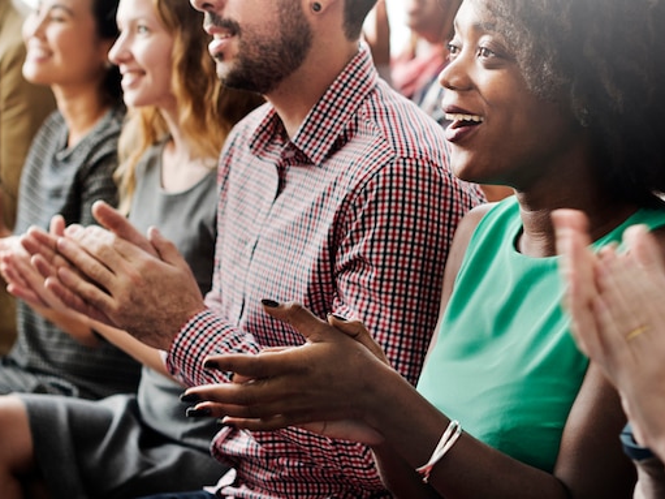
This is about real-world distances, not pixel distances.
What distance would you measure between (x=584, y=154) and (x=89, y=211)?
1270 mm

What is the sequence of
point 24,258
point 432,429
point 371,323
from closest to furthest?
point 432,429 → point 371,323 → point 24,258

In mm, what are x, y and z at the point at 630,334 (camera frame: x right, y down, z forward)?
(205, 58, 790)

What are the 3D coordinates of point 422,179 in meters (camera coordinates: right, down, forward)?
(0.11, -0.08, 1.36)

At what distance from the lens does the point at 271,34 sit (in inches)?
61.3

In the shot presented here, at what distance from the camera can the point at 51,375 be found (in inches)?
84.7

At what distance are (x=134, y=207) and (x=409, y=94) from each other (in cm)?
57

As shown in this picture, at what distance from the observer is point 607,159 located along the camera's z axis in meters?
1.14

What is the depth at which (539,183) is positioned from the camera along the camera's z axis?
1173 millimetres

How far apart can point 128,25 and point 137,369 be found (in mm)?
615

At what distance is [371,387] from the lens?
1048mm

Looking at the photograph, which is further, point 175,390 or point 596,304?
point 175,390

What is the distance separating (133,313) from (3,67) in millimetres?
1482

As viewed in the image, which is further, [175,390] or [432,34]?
[432,34]

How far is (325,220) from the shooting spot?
55.9 inches

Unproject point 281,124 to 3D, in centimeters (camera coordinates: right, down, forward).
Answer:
(-7, -18, 164)

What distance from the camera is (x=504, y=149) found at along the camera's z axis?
3.79 ft

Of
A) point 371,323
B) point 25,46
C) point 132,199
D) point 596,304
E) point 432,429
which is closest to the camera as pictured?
point 596,304

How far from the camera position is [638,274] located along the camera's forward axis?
788 mm

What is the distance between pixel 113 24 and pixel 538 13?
1.41 meters

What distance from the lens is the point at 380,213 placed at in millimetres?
1356

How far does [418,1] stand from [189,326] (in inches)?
37.9
